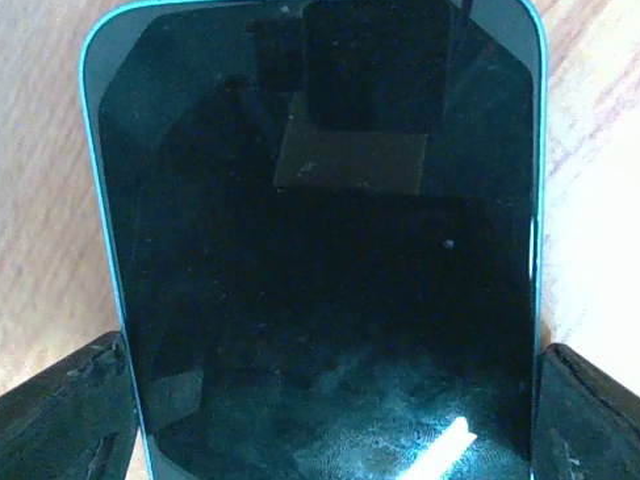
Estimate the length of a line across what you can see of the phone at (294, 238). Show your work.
Actual size ≈ 7.2 cm
Opposite edges: (107, 238), (539, 238)
Size in pixels = 539 - 107 = 432 px
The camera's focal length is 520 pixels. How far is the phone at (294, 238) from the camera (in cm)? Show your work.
Depth = focal length × actual size / size in pixels = 520 × 7.2 / 432 = 8.7 cm
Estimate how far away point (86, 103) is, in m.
0.083
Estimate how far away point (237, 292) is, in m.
0.087
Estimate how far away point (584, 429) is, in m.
0.073
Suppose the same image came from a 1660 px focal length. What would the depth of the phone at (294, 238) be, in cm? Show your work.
Depth = focal length × actual size / size in pixels = 1660 × 7.2 / 432 = 27.7 cm
